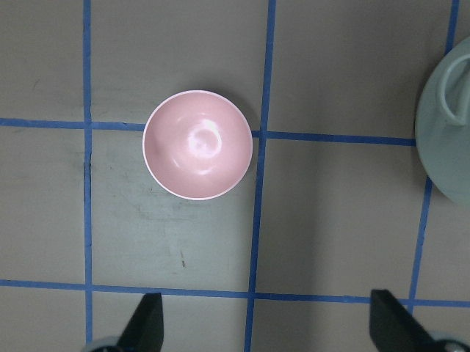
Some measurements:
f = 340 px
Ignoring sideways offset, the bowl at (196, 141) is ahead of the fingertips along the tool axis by 0.311 m.
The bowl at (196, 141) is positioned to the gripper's left.
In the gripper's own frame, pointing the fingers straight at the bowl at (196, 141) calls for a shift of 0.068 m left and 0.074 m up.
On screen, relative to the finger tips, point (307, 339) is lower.
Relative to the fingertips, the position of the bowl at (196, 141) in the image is higher.
